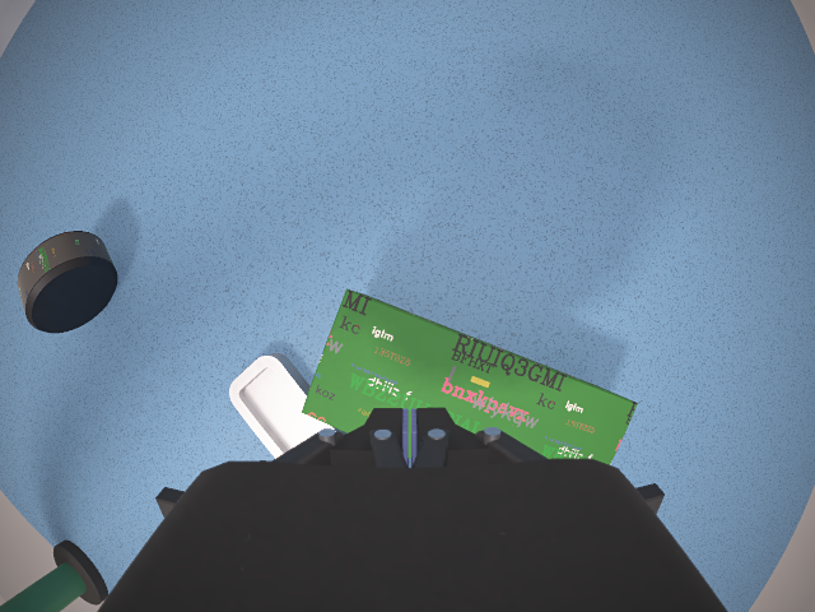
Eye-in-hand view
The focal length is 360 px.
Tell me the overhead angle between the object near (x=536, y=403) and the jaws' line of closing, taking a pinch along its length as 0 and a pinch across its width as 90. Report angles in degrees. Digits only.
22
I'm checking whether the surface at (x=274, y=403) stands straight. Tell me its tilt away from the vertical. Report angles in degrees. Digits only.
90
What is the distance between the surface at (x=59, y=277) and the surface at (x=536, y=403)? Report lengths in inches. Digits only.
11.8
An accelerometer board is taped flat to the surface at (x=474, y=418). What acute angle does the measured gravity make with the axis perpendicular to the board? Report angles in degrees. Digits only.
0
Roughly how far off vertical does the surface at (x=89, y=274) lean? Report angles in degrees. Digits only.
0
